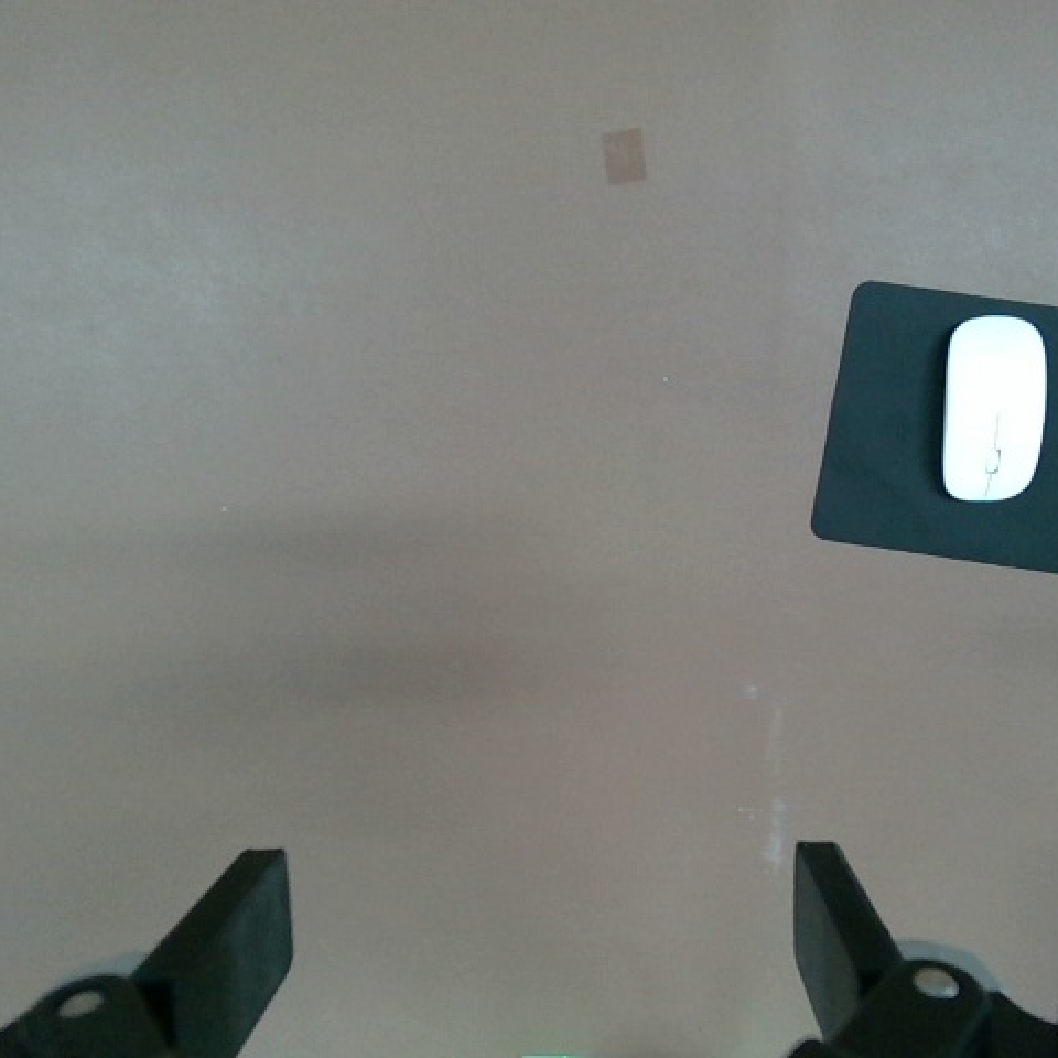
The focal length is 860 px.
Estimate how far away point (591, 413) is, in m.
0.547
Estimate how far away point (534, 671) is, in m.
0.584
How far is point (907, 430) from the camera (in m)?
0.538
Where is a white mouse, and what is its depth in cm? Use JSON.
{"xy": [997, 364], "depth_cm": 50.3}
